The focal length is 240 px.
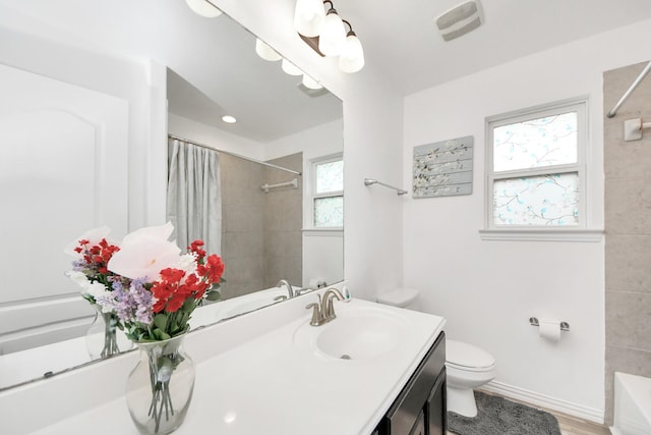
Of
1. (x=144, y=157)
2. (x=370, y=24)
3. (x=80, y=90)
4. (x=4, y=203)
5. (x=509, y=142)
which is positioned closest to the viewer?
(x=4, y=203)

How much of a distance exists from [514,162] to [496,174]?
14cm

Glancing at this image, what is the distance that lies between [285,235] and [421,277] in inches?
56.8

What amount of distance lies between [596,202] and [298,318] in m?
1.90

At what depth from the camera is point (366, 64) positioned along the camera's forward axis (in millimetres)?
1688

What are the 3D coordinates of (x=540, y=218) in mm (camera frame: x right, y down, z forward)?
(1508, 7, 1705)

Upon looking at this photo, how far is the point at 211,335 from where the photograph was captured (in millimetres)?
762

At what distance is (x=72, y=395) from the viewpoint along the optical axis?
51cm

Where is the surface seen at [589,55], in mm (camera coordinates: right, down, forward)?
(1649, -1010, 1520)

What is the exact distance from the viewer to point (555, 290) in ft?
5.18

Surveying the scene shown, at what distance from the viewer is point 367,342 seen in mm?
1104

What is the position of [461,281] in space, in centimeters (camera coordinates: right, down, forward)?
(106, 50, 190)

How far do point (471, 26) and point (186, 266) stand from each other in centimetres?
195

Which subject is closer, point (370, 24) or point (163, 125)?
point (163, 125)

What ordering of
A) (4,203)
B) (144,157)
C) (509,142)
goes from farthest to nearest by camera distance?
1. (509,142)
2. (144,157)
3. (4,203)

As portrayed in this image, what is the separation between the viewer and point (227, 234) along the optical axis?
0.88 metres

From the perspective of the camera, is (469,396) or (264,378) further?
(469,396)

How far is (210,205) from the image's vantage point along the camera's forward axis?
833mm

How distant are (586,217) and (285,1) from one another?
2144 millimetres

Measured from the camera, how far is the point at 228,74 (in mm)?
953

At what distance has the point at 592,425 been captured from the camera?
1431mm

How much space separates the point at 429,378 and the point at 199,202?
1013mm

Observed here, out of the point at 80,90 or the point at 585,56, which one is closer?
the point at 80,90
